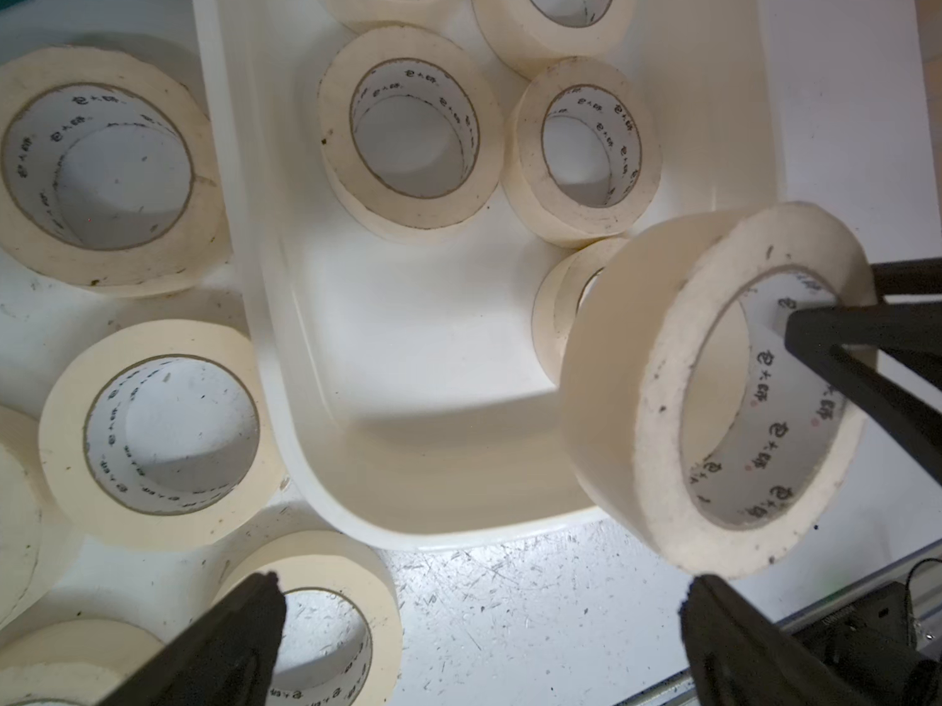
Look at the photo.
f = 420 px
Question: In top-left-origin pixel coordinates, would checking whether the y of the art tape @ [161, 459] is below the y of the roll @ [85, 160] numerically return true?
Answer: no

Question: Trimming the image from the bottom edge upward, which of the art tape or the roll stays visible longer?
Answer: the roll

